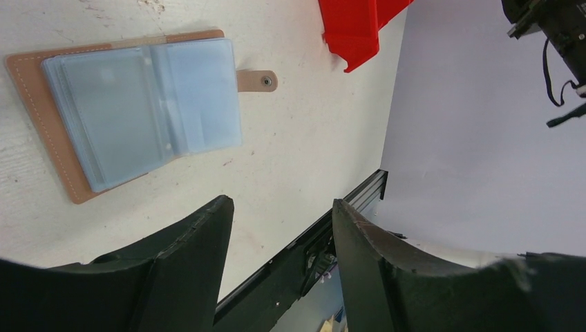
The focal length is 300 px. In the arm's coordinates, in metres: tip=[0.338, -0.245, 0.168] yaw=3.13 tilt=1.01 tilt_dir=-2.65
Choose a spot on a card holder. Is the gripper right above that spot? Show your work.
Card holder: at (145, 97)
Spot straight below the gripper: (126, 139)
Error right in the picture ≈ 0.023 m
Error up in the picture ≈ 0.028 m
Picture right, in the arm's axes = (cos(yaw), sin(yaw)) = (cos(3.13), sin(3.13)) = (-1.000, 0.012)
Picture up, in the arm's axes = (-sin(yaw), cos(yaw)) = (-0.012, -1.000)
Move = error right × picture right + error up × picture up = 0.023 × (-1.000, 0.012) + 0.028 × (-0.012, -1.000) = (-0.023, -0.028) m
New position = tip + move = (0.338, -0.245) + (-0.023, -0.028) = (0.315, -0.273) m
Length of the move = √((-0.023)² + (-0.028)²) = 0.036 m
Lined up (within 0.02 m)? 0.036 ≥ 0.02, so no
